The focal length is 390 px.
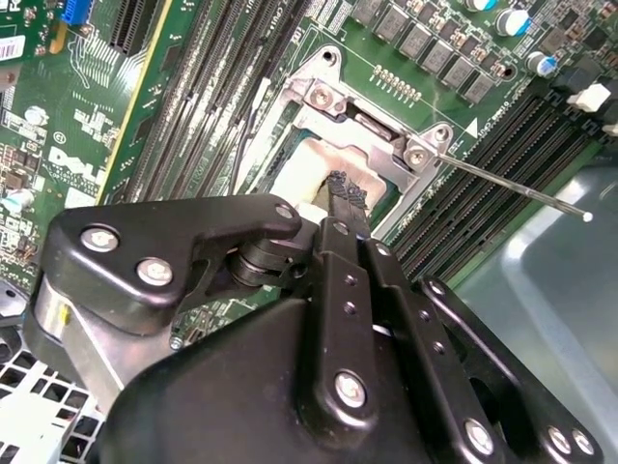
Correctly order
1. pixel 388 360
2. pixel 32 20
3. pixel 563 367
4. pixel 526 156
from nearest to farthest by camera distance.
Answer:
1. pixel 388 360
2. pixel 32 20
3. pixel 563 367
4. pixel 526 156

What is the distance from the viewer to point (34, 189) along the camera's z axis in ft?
0.585

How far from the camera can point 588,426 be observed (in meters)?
0.122

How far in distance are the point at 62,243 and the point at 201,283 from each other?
3.6cm

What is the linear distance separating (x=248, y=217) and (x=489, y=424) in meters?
0.070

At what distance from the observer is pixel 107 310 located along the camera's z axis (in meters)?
0.067

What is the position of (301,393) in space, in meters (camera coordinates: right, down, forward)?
(-0.001, 0.027, 0.063)

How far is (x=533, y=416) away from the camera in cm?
8.2

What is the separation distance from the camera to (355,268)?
3.95 inches

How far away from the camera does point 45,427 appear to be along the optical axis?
0.224 metres

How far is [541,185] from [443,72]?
69 millimetres

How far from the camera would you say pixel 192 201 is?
3.75 inches

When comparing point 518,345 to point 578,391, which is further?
point 518,345

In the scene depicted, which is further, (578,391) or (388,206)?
(388,206)

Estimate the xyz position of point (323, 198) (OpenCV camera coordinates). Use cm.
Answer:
(0.6, -1.3, 15.4)

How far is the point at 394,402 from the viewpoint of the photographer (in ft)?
0.240

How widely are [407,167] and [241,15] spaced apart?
87 millimetres

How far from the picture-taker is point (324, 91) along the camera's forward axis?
14.6cm

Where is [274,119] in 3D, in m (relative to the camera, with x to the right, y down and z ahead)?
(-0.013, -0.045, 0.156)

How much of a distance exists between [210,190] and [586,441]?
153mm

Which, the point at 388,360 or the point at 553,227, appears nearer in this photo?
the point at 388,360

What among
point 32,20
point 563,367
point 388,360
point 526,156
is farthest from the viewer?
point 526,156

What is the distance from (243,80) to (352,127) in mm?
46
